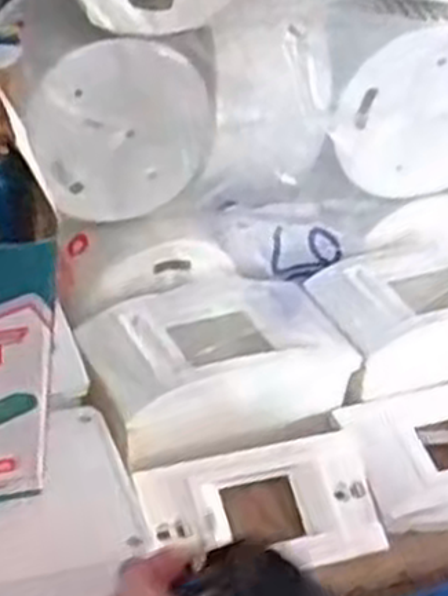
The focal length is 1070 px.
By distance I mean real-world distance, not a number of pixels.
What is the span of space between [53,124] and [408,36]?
0.18 meters

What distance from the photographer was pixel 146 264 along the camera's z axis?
0.55 m

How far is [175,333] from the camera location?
54.6cm

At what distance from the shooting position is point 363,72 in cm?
54.6

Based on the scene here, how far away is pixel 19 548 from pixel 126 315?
14.7 cm

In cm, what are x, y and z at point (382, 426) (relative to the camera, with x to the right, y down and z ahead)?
(8.1, 6.5, 54.3)

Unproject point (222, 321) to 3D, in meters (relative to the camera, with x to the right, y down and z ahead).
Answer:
(-0.001, 0.012, 0.557)

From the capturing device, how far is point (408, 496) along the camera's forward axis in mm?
526

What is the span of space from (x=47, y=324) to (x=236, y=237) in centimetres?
21.3

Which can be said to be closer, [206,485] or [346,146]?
[206,485]

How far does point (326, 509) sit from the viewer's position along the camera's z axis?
1.683 feet

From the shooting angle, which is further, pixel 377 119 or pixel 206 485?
pixel 377 119

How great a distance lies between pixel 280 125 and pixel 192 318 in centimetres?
10.6

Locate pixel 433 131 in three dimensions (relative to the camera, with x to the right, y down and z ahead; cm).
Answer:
(10.9, -8.6, 56.7)

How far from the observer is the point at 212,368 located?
519 millimetres

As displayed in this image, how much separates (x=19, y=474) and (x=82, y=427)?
0.06m

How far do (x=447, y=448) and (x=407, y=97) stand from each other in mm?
182

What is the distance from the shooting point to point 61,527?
0.45 meters

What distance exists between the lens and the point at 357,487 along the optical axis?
0.52 m

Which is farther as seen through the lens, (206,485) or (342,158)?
(342,158)

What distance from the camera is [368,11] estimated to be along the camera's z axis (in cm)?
54.0
